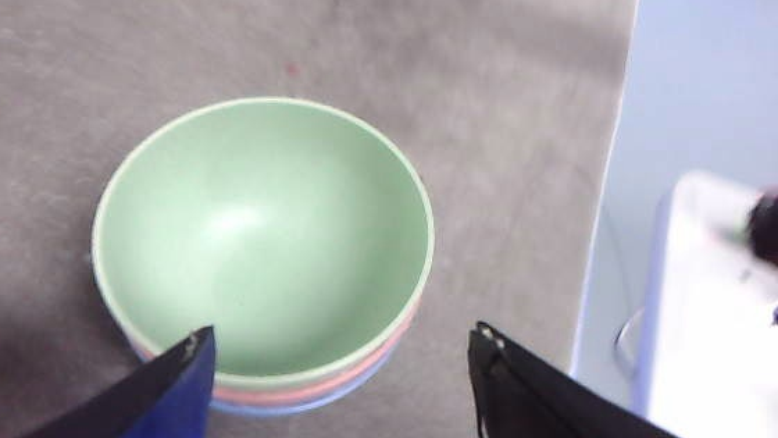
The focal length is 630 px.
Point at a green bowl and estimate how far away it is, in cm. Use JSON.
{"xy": [270, 220], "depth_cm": 36.2}
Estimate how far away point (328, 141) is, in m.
0.333
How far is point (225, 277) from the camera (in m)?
0.350
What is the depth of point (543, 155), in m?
0.475
